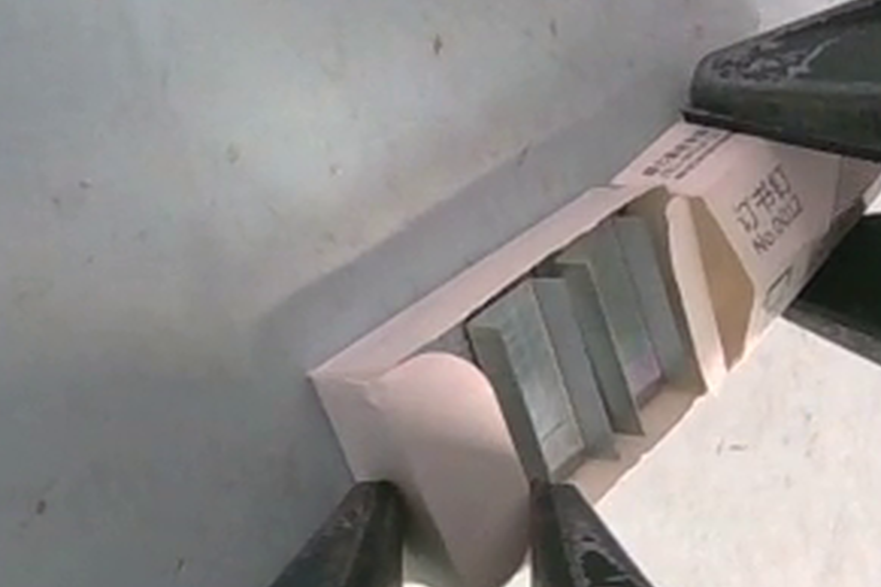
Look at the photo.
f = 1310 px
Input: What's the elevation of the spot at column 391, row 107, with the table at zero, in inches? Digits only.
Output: 0.0
